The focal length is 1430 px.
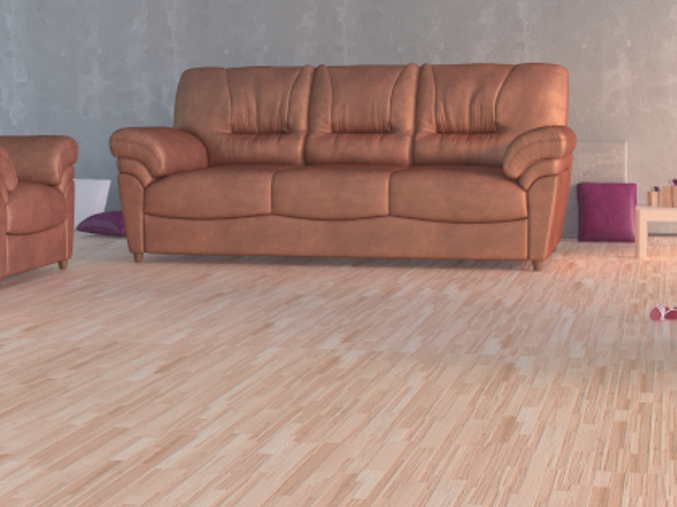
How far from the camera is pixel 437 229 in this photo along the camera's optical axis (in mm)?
6542

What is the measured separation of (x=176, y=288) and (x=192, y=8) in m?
3.01

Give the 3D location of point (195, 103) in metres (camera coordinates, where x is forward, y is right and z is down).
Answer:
(7.49, -0.75, -0.79)

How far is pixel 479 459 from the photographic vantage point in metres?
3.14

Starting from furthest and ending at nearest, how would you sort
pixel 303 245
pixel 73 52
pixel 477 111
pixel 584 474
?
pixel 73 52 → pixel 477 111 → pixel 303 245 → pixel 584 474

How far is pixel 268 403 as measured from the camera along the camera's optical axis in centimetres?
373

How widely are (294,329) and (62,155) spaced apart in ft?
6.81

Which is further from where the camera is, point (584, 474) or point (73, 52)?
point (73, 52)

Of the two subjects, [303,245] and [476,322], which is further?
[303,245]

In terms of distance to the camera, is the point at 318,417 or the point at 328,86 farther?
the point at 328,86

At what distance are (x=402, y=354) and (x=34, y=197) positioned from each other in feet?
7.96

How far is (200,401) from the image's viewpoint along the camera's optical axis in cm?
376

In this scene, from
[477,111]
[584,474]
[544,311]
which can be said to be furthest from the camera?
[477,111]

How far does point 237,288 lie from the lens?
19.5ft

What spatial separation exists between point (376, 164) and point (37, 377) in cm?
324

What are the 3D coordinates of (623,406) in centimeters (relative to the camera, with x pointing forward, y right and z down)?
(367, 73, 39)

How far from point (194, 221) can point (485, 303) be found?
1.85 meters

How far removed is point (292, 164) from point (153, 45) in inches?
69.0

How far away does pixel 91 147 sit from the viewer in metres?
8.74

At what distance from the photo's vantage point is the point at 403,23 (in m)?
8.22

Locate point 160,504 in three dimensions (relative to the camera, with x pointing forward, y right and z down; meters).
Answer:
(2.81, -0.35, 0.49)

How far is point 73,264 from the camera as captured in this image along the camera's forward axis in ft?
22.5

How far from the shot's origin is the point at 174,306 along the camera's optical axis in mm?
5461
